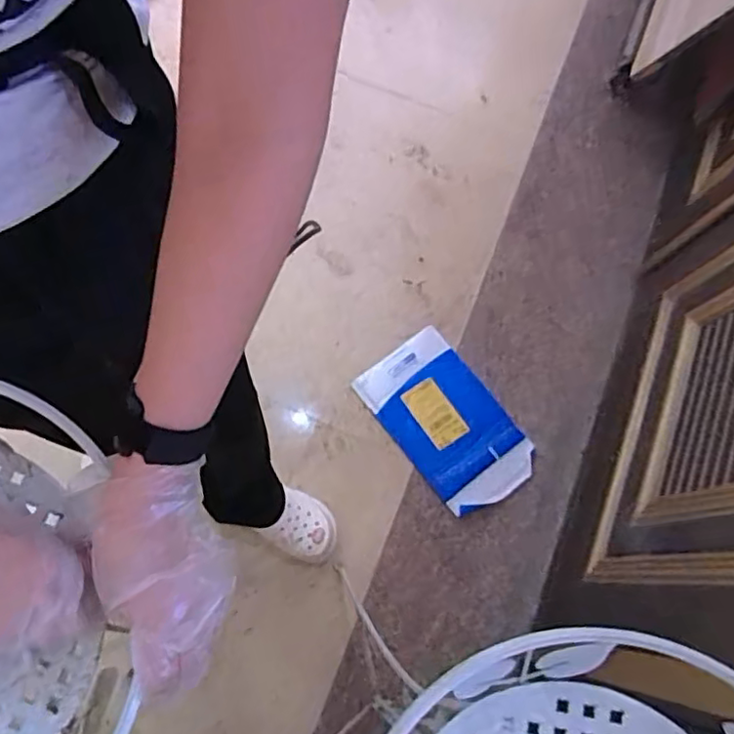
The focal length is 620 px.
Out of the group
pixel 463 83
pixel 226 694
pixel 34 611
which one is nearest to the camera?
pixel 34 611

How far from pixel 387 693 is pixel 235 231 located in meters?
0.982

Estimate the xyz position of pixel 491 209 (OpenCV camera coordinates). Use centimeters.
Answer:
(25.7, -34.5, 147.5)

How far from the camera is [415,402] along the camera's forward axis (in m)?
1.278

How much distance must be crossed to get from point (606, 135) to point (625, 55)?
24.7 centimetres

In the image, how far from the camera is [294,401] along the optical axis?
4.073 feet

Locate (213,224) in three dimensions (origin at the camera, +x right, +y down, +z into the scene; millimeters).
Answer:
(-74, -65, 283)

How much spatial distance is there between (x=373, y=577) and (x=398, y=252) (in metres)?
0.687

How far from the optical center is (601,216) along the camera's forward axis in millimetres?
1494

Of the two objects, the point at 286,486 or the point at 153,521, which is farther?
the point at 286,486

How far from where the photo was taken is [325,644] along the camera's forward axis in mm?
1099

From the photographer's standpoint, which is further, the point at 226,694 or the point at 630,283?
the point at 630,283

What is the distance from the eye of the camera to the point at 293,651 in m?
1.084

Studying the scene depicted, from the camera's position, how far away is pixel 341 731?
41.01 inches

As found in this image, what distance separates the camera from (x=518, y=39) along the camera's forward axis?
1.729 m

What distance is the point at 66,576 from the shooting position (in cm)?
35.1

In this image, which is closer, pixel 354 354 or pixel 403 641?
pixel 403 641

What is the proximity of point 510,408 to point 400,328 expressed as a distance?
275mm

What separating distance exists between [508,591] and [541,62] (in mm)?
1254

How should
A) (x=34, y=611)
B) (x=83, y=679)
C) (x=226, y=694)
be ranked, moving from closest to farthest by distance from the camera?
(x=34, y=611)
(x=83, y=679)
(x=226, y=694)

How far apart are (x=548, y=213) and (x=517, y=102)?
308 millimetres

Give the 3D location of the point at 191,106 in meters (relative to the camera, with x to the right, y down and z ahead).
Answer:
(-0.078, -0.112, 0.266)

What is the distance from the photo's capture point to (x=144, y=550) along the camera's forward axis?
1.125 feet
